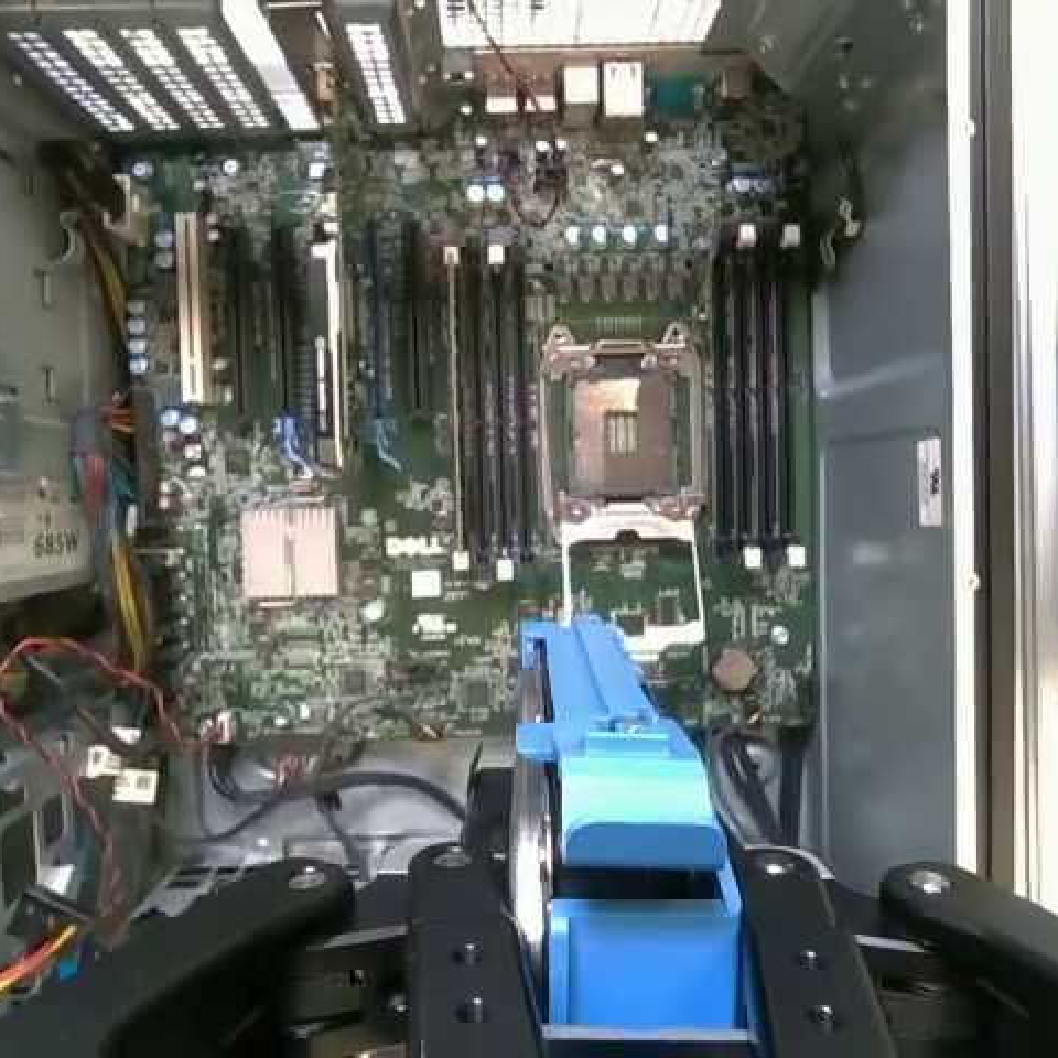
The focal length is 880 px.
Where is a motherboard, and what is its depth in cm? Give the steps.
Position in the image: (477, 444)
Edge pixels: (140, 429), (810, 405)
Span in the image = √((810 − 140)² + (429 − 405)²) = 670 px
True span ≈ 32.3 cm
Distance = focal length × true span / span in the image = 880 × 32.3 / 670 = 42.4 cm
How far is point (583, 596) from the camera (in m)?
0.430
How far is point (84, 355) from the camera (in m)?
0.388
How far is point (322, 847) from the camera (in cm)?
44.1
